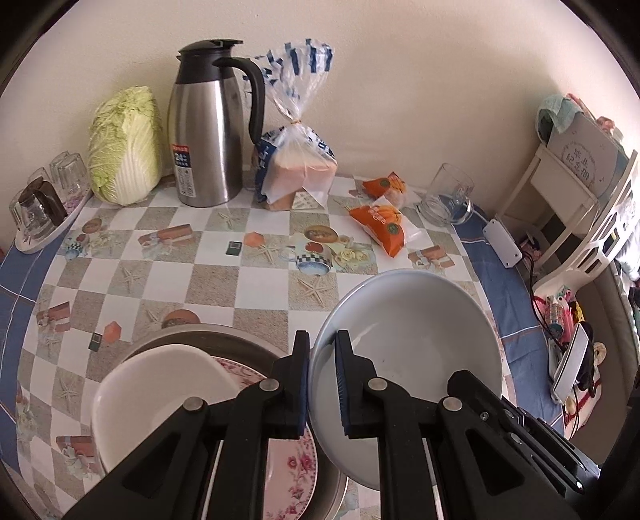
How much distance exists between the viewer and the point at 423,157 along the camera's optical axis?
0.474 m

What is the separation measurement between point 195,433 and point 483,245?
1.896ft

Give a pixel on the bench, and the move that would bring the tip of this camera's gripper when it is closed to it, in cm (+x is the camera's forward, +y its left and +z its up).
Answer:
(224, 280), offset (17.1, 12.2, 2.7)

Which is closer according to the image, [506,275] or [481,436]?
[481,436]

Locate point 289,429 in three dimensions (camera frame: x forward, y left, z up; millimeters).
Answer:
(64, 9, -47)

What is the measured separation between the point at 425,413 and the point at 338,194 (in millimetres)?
439

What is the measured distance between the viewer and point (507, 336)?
1.088 ft

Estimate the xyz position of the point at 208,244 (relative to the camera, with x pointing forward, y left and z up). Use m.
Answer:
(0.327, 0.160, 0.044)

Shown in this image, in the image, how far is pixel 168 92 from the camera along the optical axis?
0.300m

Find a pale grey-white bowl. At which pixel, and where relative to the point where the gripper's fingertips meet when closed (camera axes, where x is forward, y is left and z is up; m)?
[408, 352], offset (0.012, -0.057, -0.014)

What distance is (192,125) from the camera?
0.871 feet

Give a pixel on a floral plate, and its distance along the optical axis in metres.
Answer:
(292, 472), 0.159 metres

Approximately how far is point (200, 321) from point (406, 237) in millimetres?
328

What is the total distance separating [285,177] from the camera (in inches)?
12.77

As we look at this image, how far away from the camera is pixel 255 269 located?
32.1cm

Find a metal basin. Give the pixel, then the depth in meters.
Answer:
[192, 336], 0.198 meters

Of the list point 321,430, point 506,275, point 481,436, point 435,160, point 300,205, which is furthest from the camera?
point 435,160

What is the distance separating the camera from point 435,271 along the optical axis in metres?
0.384

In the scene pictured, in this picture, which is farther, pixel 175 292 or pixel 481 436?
pixel 175 292

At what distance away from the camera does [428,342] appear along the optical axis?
14.2 centimetres

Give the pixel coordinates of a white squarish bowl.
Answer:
(160,396)

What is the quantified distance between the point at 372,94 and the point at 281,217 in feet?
0.971
